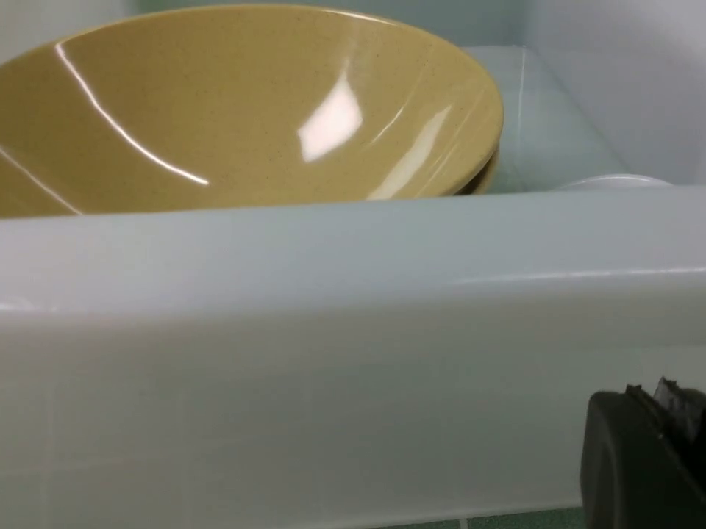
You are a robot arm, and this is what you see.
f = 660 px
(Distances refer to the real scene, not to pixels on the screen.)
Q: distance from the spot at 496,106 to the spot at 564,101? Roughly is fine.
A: 10 inches.
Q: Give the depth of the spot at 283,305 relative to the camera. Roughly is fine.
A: 5 inches.
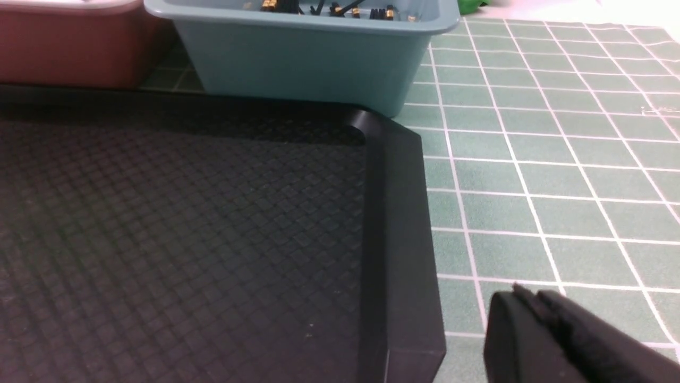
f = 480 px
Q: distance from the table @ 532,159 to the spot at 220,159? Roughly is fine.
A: 9 inches.
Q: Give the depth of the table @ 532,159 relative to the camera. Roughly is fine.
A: 15 inches.
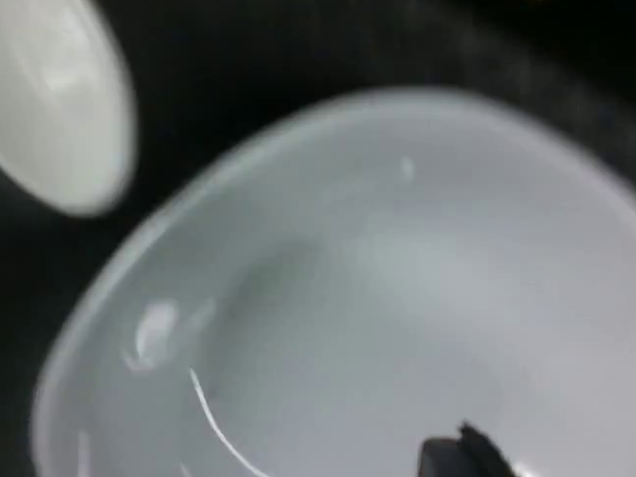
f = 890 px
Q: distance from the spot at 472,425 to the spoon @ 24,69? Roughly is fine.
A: 5 inches.
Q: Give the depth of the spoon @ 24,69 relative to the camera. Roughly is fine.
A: 7 inches.
